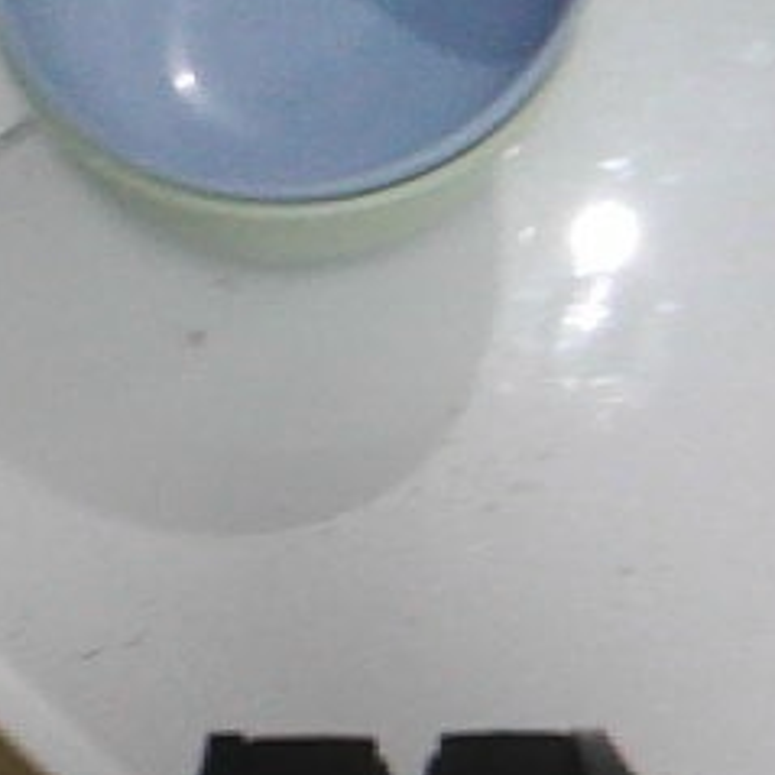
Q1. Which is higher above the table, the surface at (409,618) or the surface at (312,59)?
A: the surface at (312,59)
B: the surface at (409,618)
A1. A: the surface at (312,59)

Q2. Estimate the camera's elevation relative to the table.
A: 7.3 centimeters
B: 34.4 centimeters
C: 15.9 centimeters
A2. B: 34.4 centimeters

